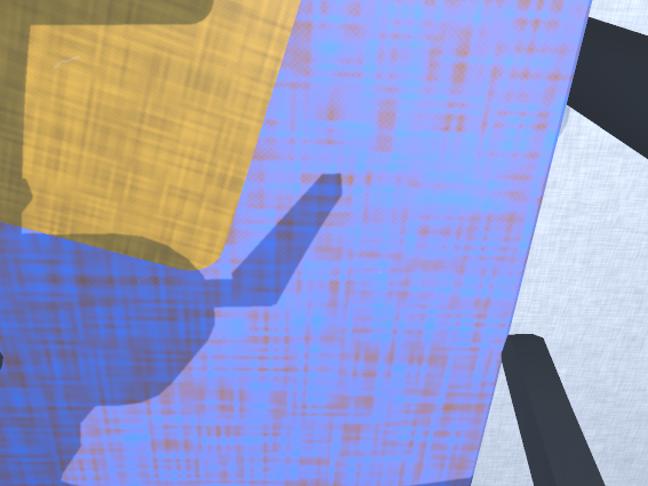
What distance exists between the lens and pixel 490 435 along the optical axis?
116.0cm

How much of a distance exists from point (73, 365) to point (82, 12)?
13.6 centimetres

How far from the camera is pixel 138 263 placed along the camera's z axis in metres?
0.212

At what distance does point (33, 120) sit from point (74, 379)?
10.8 cm

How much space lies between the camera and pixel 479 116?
0.624 feet

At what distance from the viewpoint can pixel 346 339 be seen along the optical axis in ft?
0.762

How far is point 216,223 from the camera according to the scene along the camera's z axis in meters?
0.204

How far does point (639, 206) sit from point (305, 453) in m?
0.851

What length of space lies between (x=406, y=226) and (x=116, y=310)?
113 millimetres

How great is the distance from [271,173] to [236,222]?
2.3 centimetres

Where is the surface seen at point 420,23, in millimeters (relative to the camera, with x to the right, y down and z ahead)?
(29, -66, 175)

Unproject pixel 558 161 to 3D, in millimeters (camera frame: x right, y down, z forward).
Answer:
(356, -123, 883)

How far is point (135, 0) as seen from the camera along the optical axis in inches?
6.61

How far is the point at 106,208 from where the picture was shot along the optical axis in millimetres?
199

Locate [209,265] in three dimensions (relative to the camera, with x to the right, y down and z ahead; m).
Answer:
(-0.042, 0.008, 0.213)

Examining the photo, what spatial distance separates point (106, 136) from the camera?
0.614 feet

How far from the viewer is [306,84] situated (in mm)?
183
